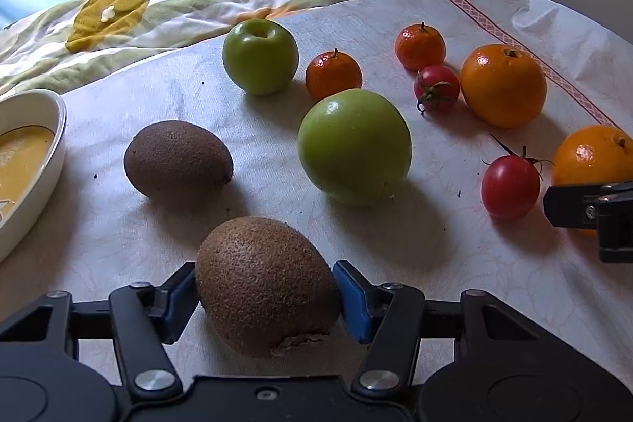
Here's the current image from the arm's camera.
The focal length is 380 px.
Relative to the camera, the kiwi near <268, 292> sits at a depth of 11.7 centimeters.
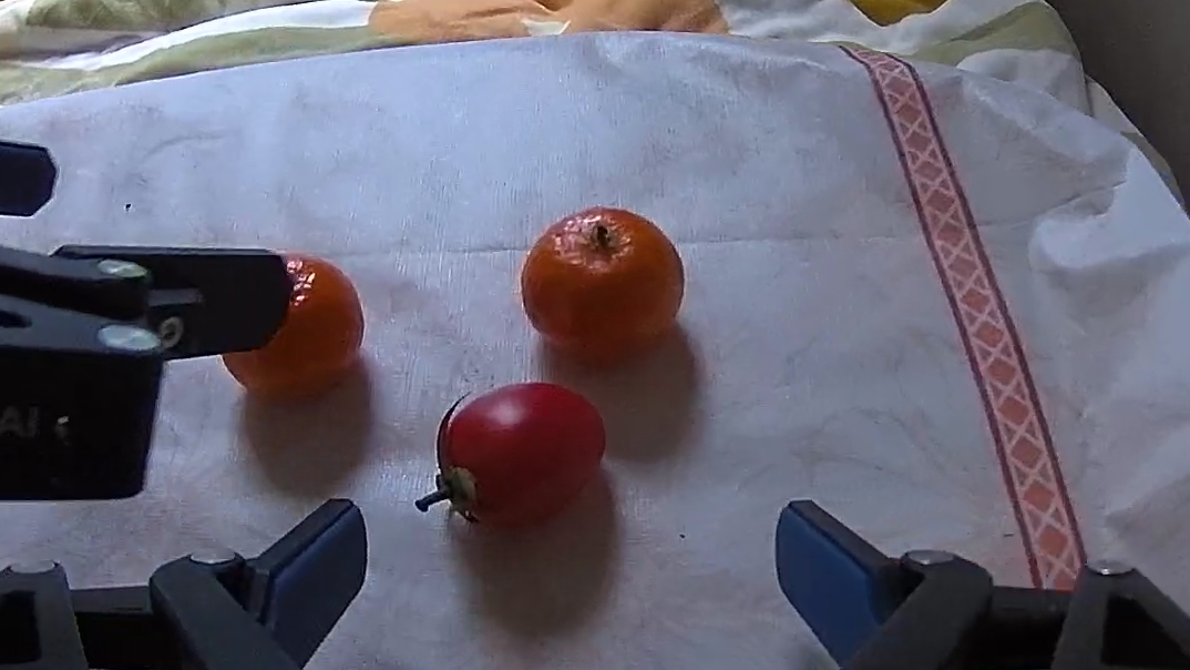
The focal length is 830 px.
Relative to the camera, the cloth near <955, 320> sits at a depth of 21.2 centimeters.
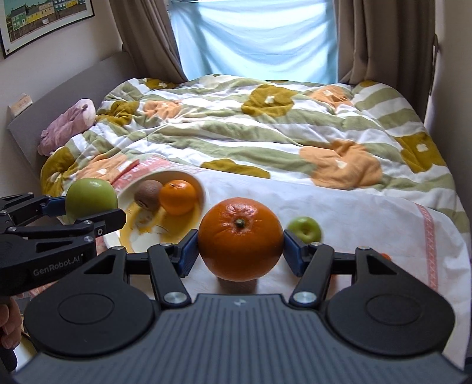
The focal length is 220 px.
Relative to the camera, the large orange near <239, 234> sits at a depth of 11.6 centimeters.
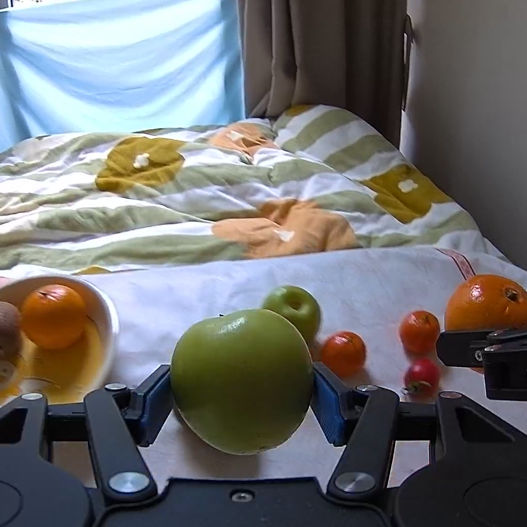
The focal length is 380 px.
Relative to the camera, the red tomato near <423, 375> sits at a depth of 27.2 centimeters.
